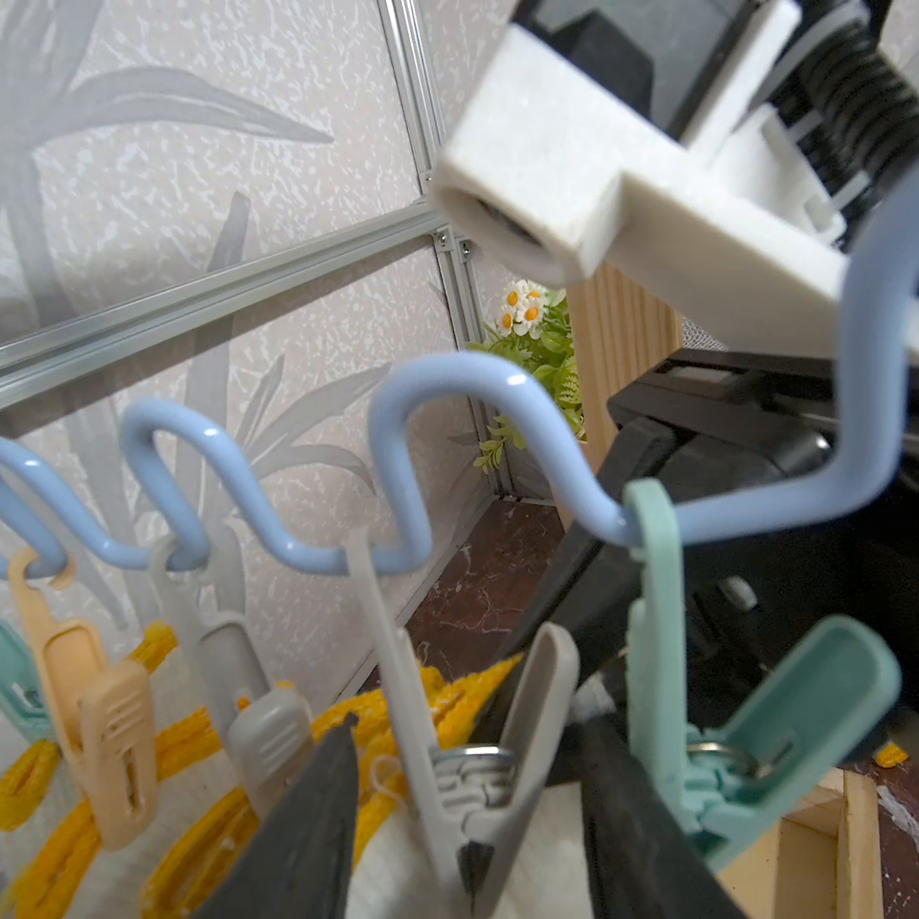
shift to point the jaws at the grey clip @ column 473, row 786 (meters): 0.001 to the right, 0.004 down
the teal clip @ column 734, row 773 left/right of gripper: right
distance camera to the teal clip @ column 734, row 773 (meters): 0.087
